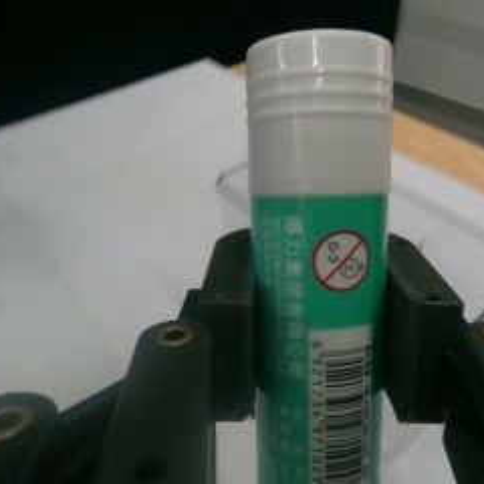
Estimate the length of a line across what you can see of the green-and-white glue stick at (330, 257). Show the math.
Actual size ≈ 2.5 cm
Edge pixels: (253, 257), (386, 257)
Size in the image = 386 − 253 = 133 px
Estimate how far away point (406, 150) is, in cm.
44.8
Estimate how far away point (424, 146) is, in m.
0.453
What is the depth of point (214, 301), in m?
0.075
